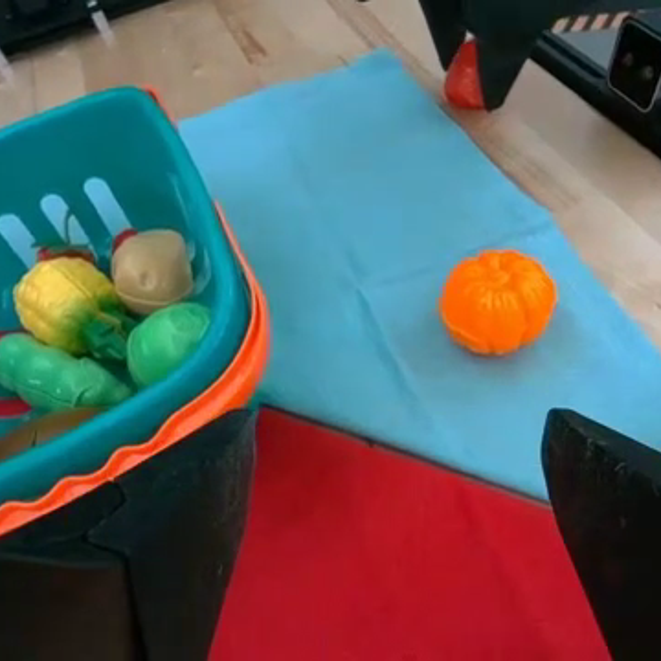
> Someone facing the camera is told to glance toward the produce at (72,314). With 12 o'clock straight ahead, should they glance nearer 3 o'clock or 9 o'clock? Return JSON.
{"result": "3 o'clock"}
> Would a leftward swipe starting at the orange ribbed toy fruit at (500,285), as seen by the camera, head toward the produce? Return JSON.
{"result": "yes"}
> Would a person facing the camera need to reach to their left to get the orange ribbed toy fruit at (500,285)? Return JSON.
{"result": "yes"}
